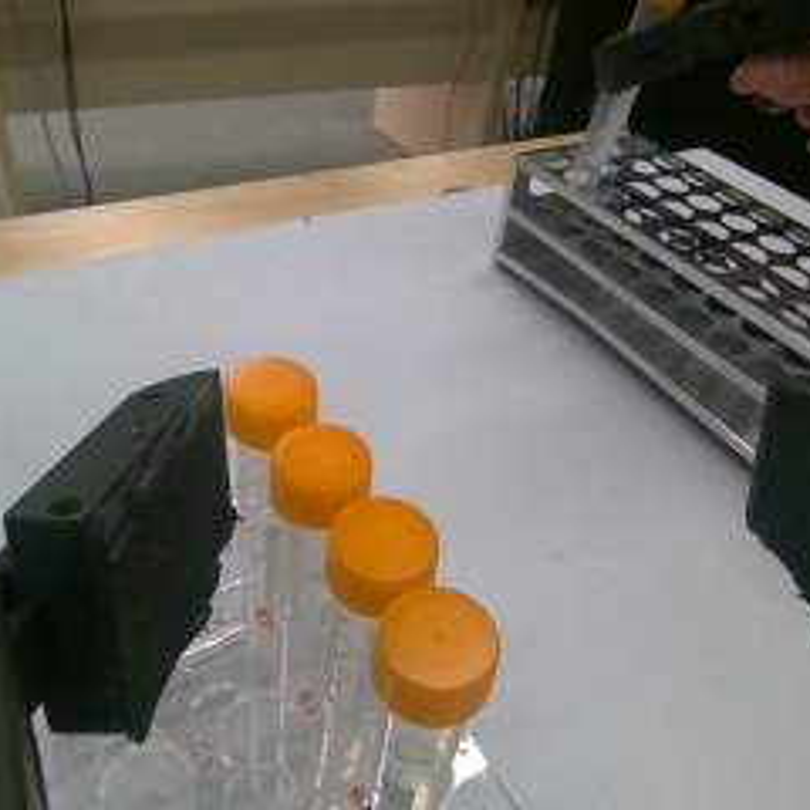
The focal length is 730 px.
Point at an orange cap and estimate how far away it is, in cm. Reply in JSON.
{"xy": [437, 636], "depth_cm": 11.9}
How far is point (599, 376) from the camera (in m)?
0.381
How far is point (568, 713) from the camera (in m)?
0.240
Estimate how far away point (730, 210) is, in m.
0.380
